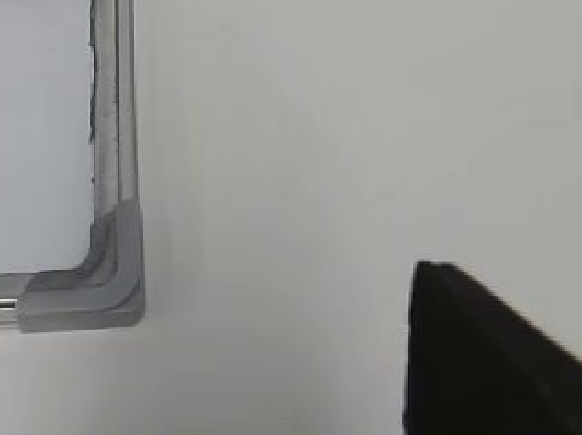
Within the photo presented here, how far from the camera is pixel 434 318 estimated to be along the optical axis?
0.114 metres

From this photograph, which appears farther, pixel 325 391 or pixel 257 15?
pixel 257 15

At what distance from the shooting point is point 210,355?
1.117 feet

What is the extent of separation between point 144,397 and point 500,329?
0.242 metres

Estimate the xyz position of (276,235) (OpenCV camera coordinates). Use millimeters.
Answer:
(-6, 7, 371)

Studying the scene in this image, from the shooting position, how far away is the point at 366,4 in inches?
17.54

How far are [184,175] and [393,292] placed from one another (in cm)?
9.8

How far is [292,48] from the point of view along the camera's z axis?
1.394 ft

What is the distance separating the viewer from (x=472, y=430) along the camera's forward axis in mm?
106

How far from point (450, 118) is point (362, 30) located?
6.2 centimetres

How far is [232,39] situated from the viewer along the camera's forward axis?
0.423 meters

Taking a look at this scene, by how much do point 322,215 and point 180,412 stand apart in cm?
10.1

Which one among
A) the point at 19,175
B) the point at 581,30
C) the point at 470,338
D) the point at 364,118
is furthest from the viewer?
the point at 581,30

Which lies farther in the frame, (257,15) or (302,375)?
(257,15)

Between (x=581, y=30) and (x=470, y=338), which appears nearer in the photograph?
(x=470, y=338)

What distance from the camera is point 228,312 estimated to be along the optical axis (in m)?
0.350

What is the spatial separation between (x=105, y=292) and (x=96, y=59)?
4.62 inches

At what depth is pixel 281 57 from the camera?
0.421 meters

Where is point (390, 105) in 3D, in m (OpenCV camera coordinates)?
(0.045, -0.051, 0.413)

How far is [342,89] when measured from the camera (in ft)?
1.362

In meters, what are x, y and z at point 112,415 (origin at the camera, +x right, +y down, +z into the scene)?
(-0.064, 0.071, 0.324)

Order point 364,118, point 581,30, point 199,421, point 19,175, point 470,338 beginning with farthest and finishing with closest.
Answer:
1. point 581,30
2. point 364,118
3. point 19,175
4. point 199,421
5. point 470,338

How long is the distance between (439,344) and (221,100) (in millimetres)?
303
